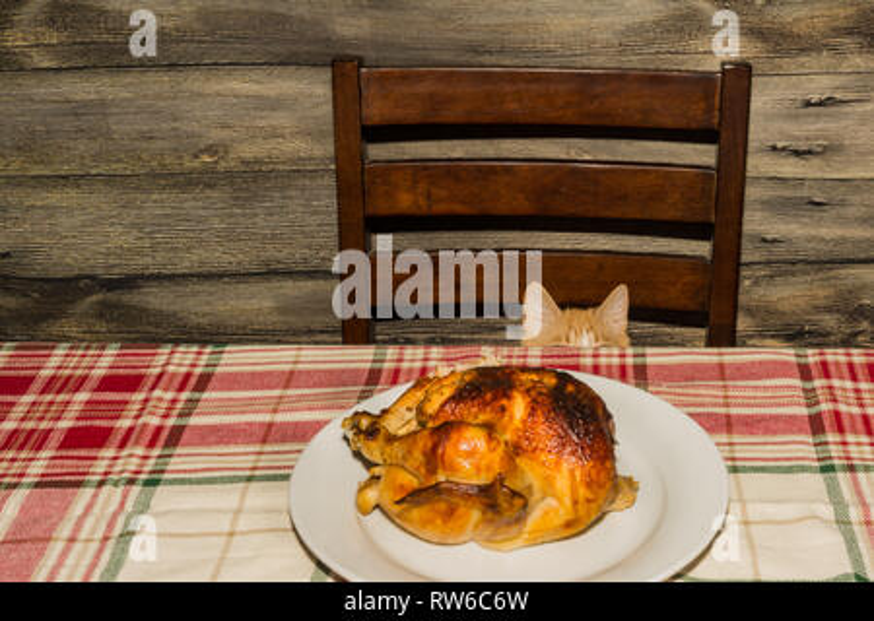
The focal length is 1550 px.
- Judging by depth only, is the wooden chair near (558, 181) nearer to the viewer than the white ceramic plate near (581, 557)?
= No.
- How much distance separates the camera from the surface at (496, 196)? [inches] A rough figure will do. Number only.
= 64
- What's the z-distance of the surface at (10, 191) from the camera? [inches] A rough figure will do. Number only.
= 84
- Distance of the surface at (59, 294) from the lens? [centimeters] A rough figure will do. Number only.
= 222
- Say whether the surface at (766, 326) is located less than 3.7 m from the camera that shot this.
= Yes.
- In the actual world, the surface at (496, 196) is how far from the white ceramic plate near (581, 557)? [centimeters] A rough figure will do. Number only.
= 62
